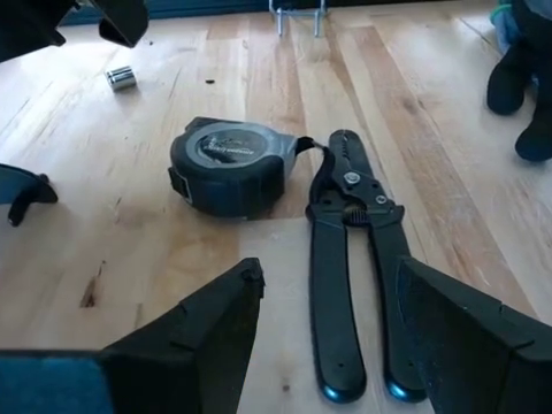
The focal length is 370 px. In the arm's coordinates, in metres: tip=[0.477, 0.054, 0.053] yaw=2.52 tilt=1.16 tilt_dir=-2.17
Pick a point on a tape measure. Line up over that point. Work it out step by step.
Tape measure: pixel (230, 167)
Where the gripper would land: (333, 353)
Gap right in the picture ~ -0.046 m
Gap up in the picture ~ 0.081 m
Picture right, in the arm's axes = (cos(yaw), sin(yaw)) = (cos(2.52), sin(2.52)) = (-0.813, 0.582)
Picture up, in the arm's axes = (-sin(yaw), cos(yaw)) = (-0.582, -0.813)
Move = gap right * picture right + gap up * picture up = -0.046 * (-0.813, 0.582) + 0.081 * (-0.582, -0.813) = (-0.010, -0.093) m
New position = tip + move = (0.477, 0.054) + (-0.010, -0.093) = (0.467, -0.039) m
Distance to move = sqrt((-0.010)**2 + (-0.093)**2) = 0.094 m
Lined up to begin with (within 0.02 m)? 0.094 >= 0.02, so no
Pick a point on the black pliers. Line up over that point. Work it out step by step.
Black pliers: pixel (330, 273)
Where the gripper would land: (333, 353)
Gap right in the picture ~ 0.000 m
Gap up in the picture ~ 0.037 m
Picture right, in the arm's axes = (cos(yaw), sin(yaw)) = (cos(2.52), sin(2.52)) = (-0.813, 0.582)
Picture up, in the arm's axes = (-sin(yaw), cos(yaw)) = (-0.582, -0.813)
Move = gap right * picture right + gap up * picture up = 0.000 * (-0.813, 0.582) + 0.037 * (-0.582, -0.813) = (-0.022, -0.030) m
New position = tip + move = (0.477, 0.054) + (-0.022, -0.030) = (0.455, 0.024) m
Distance to move = sqrt((-0.022)**2 + (-0.030)**2) = 0.037 m
Lined up to begin with (within 0.02 m)? 0.037 >= 0.02, so no
